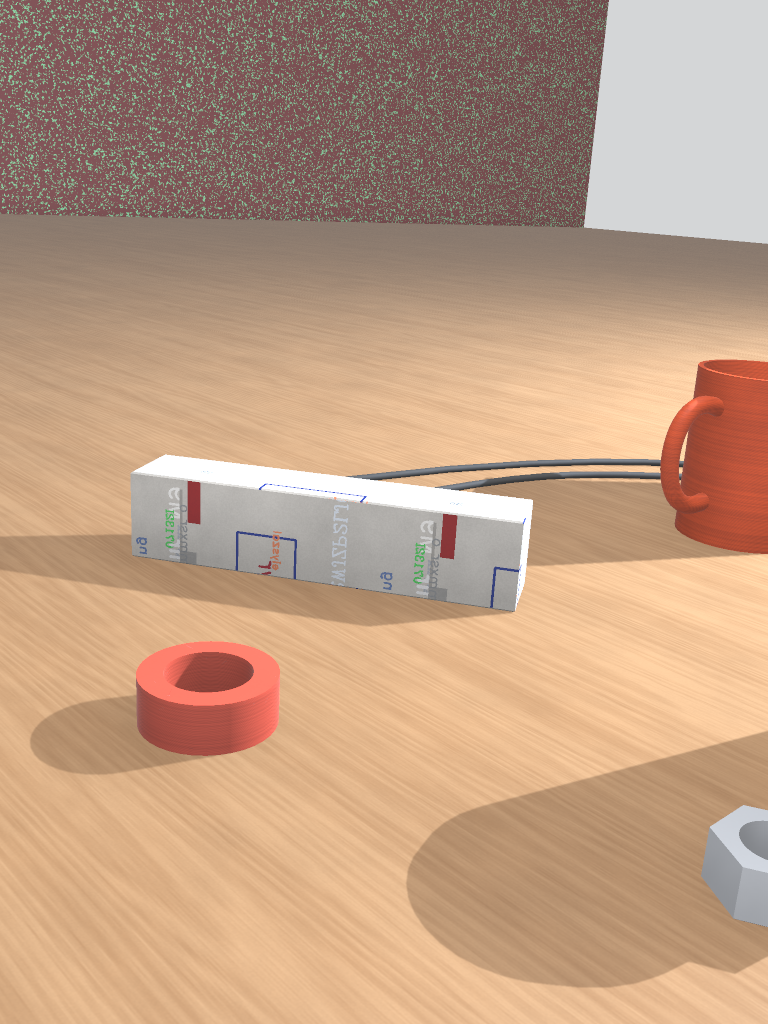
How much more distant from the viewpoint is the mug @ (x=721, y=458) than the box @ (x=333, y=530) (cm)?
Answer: 8.6
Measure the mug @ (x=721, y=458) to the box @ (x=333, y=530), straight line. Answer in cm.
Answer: 23.3
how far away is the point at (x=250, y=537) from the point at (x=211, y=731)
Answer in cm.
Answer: 17.1
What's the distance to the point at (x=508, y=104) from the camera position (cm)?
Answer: 522.9
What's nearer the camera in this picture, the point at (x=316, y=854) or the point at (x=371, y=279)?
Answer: point at (x=316, y=854)
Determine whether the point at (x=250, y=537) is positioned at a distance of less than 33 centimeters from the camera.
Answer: nope
